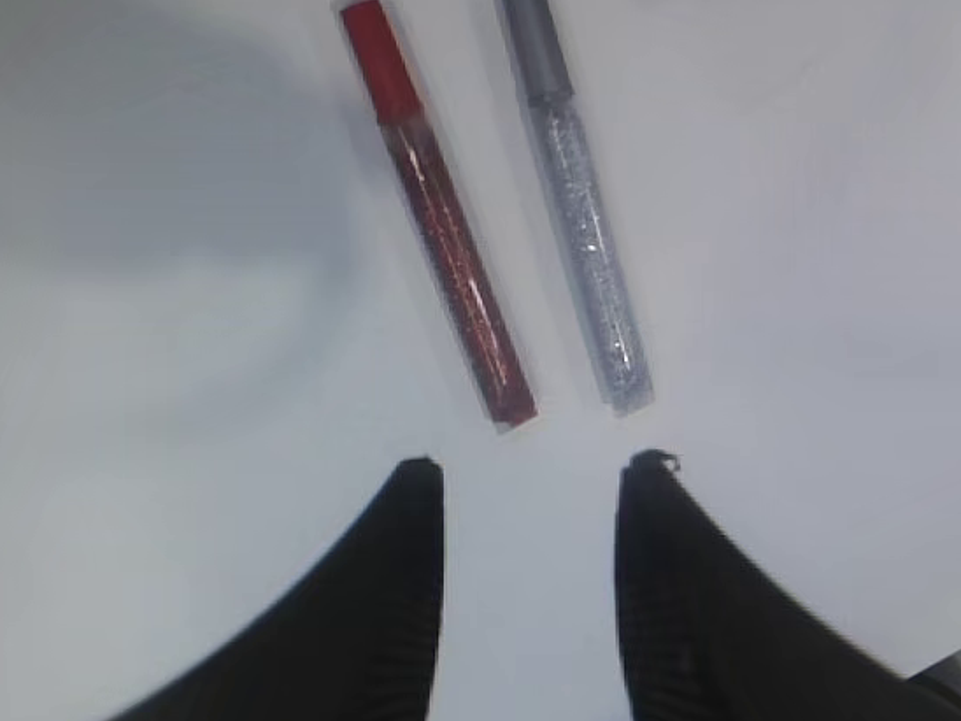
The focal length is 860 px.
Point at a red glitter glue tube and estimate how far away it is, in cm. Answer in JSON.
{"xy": [407, 134], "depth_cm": 24.3}
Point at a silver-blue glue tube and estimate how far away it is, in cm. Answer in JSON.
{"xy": [611, 328], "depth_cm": 26.0}
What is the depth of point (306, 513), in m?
0.26
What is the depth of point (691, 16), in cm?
25.8
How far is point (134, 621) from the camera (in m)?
0.26
